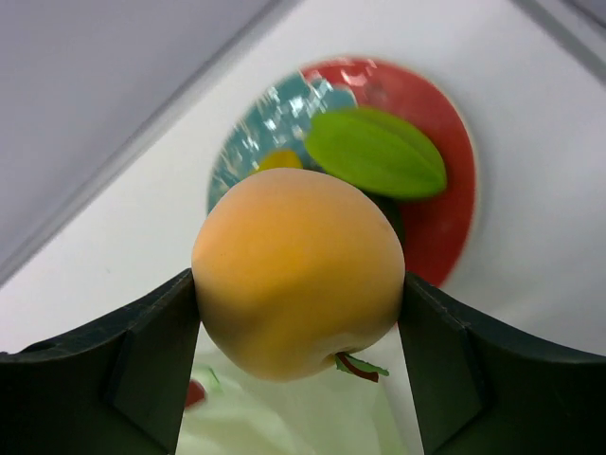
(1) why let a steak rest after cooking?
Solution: Resting helps the meat hold onto its juices when you cut it.
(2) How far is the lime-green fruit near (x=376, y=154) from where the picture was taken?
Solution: Depth: 0.22 m.
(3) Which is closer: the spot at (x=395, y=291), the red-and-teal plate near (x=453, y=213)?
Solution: The spot at (x=395, y=291), it seems.
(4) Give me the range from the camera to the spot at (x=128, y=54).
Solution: The depth is 0.35 m.
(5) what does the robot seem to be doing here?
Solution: It seems to be picking or placing toy-like fruit at a plate on a white surface.
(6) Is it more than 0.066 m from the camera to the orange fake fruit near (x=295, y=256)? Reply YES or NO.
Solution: YES
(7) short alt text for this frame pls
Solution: Gripper holding a fruit over a plate
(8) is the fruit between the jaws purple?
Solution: No, it's orange.
